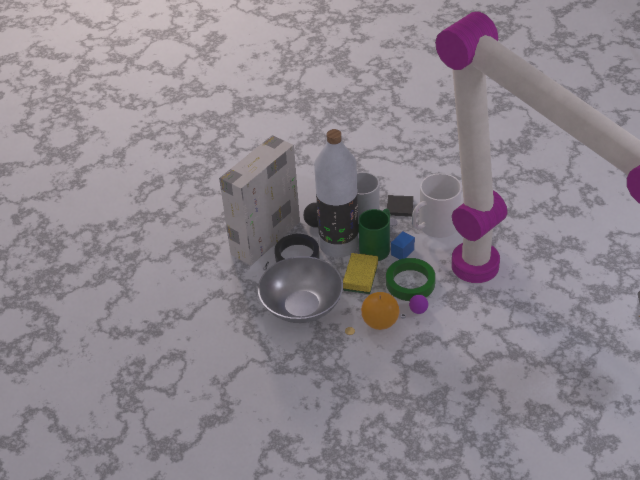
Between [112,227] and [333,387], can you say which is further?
[112,227]

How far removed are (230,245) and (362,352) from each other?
403 millimetres

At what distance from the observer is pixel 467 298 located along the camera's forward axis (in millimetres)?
2171

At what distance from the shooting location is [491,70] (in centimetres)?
184.6

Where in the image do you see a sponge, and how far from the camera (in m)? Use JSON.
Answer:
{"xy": [360, 273], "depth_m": 2.200}

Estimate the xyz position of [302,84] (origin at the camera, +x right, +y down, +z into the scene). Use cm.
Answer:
(-4.6, -41.2, 274.2)

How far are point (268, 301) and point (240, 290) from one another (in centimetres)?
8.8

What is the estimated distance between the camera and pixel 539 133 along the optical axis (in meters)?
2.551

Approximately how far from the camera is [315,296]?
7.182 ft

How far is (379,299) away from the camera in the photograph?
6.835 feet

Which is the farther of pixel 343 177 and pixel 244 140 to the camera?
pixel 244 140

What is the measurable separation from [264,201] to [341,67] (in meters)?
0.723

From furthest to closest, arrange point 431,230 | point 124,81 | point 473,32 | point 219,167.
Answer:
point 124,81 → point 219,167 → point 431,230 → point 473,32

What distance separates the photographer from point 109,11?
119.95 inches

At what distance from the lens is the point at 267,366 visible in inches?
81.29

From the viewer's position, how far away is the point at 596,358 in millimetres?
2042

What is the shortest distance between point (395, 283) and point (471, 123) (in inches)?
15.84

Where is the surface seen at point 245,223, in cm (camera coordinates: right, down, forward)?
(-15.7, -3.5, 217.8)

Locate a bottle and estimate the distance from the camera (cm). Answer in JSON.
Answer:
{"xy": [336, 197], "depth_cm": 215.1}
